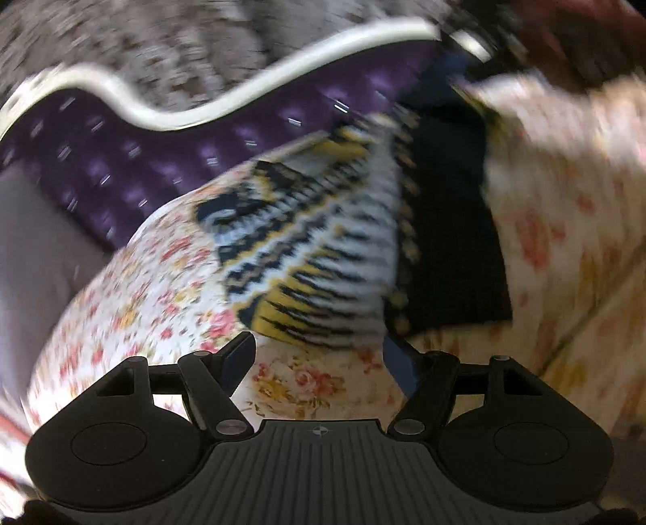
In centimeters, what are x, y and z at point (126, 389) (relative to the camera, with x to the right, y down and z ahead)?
(-6.0, 3.8, 7.5)

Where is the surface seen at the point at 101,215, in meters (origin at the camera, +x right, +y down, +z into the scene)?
(-0.497, -0.124, 0.551)

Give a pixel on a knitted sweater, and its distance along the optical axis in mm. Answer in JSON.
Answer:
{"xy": [323, 250], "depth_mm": 232}

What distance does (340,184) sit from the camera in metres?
0.316

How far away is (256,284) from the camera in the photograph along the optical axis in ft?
0.761

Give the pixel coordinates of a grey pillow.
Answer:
[35, 259]

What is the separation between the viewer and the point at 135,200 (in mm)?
572

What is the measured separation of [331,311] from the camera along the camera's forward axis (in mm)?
194

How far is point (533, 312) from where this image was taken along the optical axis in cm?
15.1

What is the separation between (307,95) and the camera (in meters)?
0.510

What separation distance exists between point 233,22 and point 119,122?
0.335m

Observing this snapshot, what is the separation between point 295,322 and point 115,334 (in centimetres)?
22.1

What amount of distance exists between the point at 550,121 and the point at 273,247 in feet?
1.419

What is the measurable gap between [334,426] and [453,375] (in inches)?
1.71

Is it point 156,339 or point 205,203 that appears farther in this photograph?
point 205,203

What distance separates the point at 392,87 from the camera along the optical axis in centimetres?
49.8

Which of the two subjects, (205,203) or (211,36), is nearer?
(205,203)

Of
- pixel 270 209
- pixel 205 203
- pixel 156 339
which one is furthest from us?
pixel 205 203

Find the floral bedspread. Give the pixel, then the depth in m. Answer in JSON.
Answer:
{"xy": [154, 290], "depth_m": 0.307}

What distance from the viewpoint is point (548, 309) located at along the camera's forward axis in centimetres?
14.7
